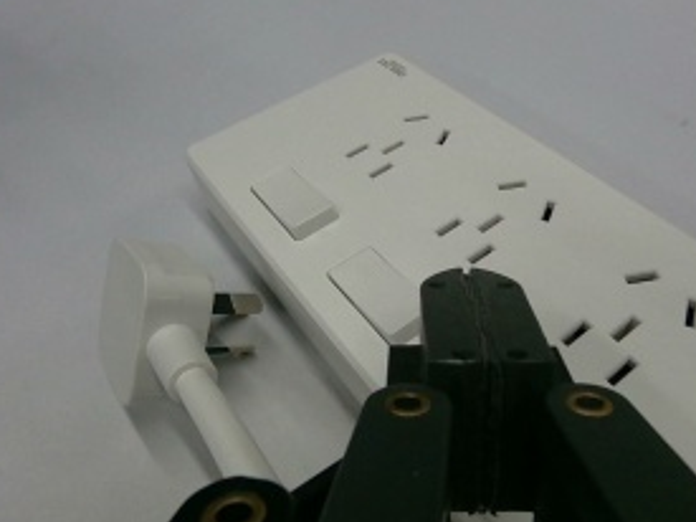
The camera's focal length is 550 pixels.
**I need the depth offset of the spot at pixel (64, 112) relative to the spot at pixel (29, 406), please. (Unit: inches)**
4.0

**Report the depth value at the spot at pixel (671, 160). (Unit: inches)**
7.0

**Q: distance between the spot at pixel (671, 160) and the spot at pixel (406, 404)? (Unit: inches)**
6.3

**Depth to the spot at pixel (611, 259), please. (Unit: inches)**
5.0

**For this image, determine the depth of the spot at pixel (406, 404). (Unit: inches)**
2.6

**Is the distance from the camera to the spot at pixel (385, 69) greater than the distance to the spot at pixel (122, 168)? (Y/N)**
N

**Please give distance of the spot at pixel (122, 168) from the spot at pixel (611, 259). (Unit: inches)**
7.3

